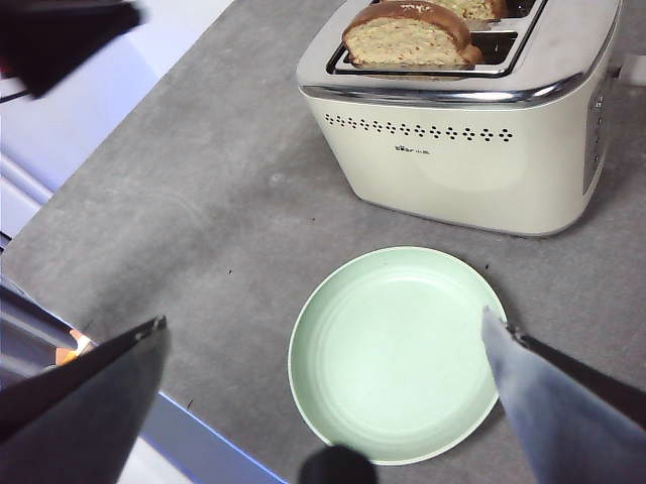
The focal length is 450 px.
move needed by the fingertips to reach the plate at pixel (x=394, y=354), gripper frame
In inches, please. right by 2.3 inches, down by 7.0 inches and forward by 9.4 inches
